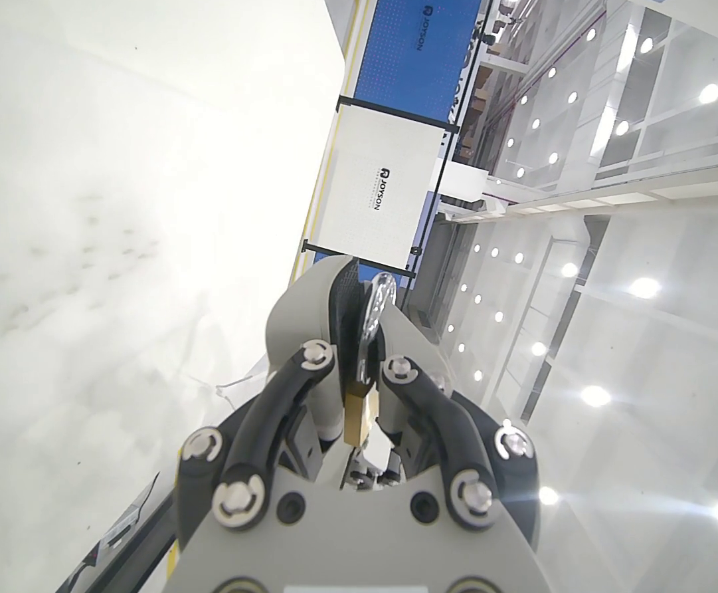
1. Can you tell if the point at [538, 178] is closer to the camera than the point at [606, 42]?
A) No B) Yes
A) No
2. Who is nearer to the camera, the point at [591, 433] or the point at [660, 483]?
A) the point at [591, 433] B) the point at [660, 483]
B) the point at [660, 483]
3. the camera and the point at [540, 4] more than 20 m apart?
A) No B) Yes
A) No
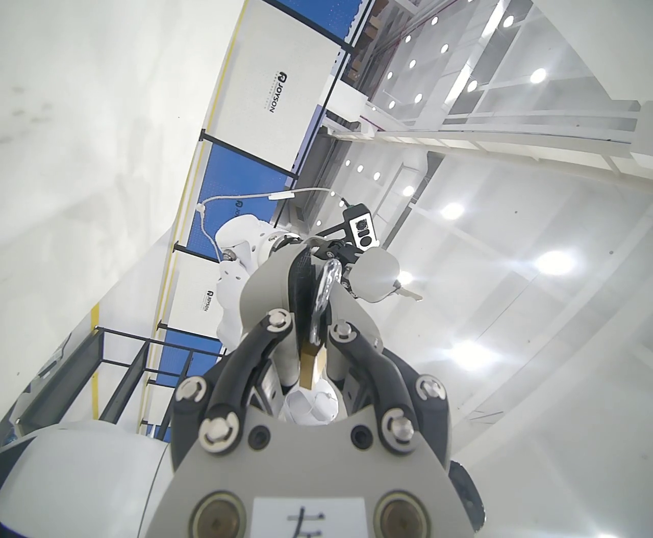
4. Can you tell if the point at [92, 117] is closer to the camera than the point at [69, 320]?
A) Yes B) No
A) Yes
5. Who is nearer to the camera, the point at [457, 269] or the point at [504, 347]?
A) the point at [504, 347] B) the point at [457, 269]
A) the point at [504, 347]
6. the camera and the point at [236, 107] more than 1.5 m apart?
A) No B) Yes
B) Yes
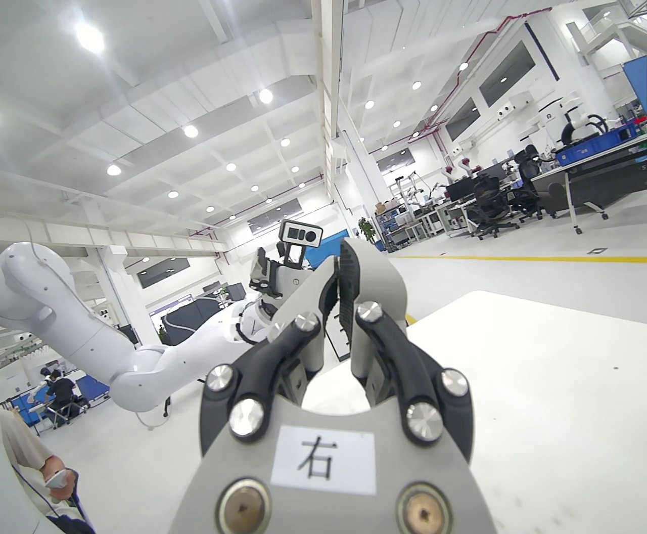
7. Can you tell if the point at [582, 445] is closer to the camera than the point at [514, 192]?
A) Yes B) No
A) Yes
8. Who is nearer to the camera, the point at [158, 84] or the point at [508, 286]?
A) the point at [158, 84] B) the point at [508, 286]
B) the point at [508, 286]
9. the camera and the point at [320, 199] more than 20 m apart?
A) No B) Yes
A) No
